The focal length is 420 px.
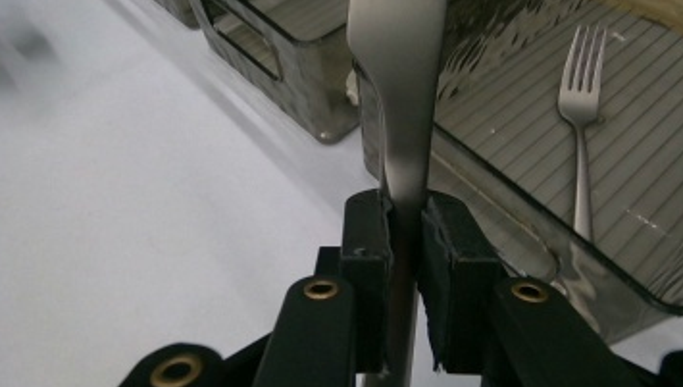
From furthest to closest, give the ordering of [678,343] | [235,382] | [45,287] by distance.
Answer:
[45,287] > [678,343] > [235,382]

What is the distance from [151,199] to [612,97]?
0.959ft

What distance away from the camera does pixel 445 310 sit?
7.3 centimetres

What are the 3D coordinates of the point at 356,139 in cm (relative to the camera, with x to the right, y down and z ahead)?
(1.0, -3.3, 26.1)

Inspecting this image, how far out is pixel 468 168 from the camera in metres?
0.16

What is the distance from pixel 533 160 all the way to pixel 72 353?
10.29 inches

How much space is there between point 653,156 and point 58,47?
1.447 feet

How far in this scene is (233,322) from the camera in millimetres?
206

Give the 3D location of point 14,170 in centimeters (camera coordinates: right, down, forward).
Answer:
(-21.3, -1.5, 28.0)

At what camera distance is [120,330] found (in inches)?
8.29

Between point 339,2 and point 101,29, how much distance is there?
0.667 feet

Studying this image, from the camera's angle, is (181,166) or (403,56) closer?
(403,56)

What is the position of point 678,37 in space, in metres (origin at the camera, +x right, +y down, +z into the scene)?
(0.235, -0.109, 0.280)

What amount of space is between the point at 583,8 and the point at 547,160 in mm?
154

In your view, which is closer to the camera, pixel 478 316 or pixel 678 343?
pixel 478 316

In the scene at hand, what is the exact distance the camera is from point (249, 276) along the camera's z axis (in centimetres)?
21.8

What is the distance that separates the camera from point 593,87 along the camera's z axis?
0.833ft

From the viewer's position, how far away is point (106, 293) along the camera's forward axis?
0.22 metres

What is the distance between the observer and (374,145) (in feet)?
0.72

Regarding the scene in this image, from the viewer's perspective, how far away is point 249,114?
0.28 meters

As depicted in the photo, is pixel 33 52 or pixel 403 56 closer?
pixel 403 56

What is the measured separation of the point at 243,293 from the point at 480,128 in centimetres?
16.7

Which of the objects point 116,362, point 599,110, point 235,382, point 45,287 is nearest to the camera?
point 235,382
